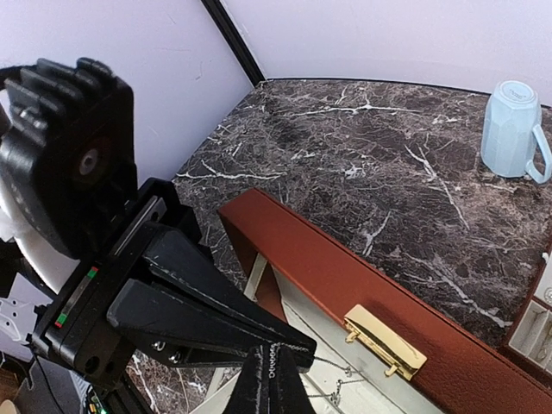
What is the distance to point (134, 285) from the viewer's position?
100 millimetres

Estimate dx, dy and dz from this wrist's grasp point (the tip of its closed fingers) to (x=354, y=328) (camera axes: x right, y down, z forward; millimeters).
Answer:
(29, -10, 0)

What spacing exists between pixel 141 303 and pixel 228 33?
0.77 m

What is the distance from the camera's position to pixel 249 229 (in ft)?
0.49

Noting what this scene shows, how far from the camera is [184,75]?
0.66m

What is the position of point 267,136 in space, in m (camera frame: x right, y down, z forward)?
(-0.001, -0.143, 0.585)

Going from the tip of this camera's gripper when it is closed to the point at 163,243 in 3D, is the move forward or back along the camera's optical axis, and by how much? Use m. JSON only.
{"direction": "forward", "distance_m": 0.020}

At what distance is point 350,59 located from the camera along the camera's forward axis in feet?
1.88

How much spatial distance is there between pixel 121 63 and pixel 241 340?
64.7cm

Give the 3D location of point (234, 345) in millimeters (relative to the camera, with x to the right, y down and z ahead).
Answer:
(-12, 50, 99)

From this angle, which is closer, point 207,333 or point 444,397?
point 444,397

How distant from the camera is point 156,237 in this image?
0.12m

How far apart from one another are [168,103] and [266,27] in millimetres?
304

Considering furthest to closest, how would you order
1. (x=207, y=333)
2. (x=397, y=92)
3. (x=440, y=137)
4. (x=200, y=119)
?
(x=200, y=119), (x=397, y=92), (x=440, y=137), (x=207, y=333)

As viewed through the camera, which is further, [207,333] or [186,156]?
[186,156]

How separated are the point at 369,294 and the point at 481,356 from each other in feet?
0.16

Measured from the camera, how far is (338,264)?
12.1 cm

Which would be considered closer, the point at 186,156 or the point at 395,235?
the point at 395,235

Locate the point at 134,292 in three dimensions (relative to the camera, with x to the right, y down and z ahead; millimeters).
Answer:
(-50, 32, 99)

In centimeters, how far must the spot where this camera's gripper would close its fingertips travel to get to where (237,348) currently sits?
1.3

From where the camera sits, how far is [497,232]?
0.28m

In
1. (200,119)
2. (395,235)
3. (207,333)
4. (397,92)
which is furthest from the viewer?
(200,119)

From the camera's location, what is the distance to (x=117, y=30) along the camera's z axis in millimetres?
503

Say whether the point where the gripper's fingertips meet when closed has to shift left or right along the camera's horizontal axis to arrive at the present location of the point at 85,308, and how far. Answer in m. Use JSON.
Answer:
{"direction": "left", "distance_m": 0.069}

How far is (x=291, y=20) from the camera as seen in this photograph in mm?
570

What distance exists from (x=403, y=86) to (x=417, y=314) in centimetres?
53.2

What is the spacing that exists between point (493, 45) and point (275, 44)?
0.50 m
